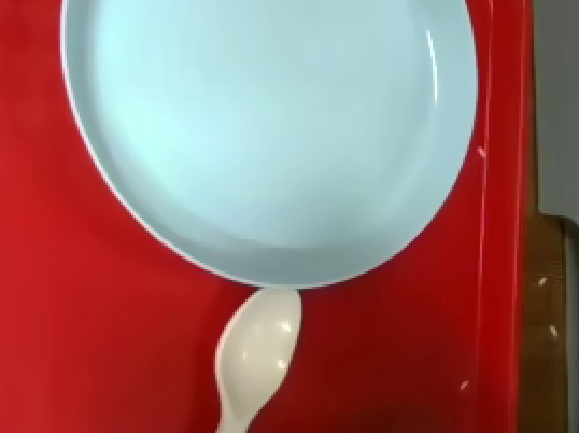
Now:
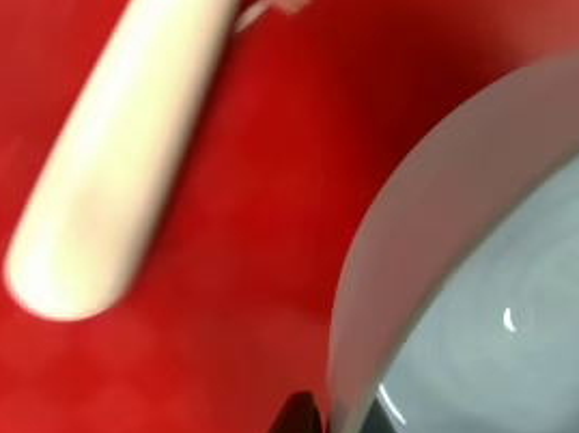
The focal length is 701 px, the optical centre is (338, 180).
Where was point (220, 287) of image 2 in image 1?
out of view
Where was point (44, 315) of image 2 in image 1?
out of view
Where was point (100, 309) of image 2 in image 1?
out of view
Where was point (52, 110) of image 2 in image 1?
out of view
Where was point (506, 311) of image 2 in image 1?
out of view
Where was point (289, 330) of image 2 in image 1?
out of view
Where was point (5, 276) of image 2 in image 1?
out of view
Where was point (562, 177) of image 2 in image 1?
out of view
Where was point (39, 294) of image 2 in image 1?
out of view
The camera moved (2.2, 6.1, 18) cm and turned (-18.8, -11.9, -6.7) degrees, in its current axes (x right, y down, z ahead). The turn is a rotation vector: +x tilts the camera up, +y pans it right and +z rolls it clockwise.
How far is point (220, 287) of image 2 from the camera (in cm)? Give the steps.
In image 1: out of view, so can't triangulate
Estimated depth ≈ 14.5 cm
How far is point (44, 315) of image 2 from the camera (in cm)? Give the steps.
In image 1: out of view, so can't triangulate
Estimated depth ≈ 13.5 cm
